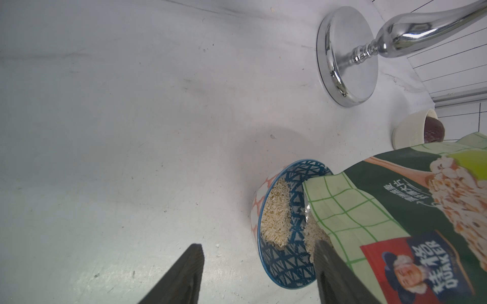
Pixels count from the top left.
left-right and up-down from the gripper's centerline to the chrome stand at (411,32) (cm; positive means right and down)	(+20.4, -11.8)
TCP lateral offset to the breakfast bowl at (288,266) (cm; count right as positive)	+4.0
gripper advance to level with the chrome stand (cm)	19.3
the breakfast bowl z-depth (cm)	17.6
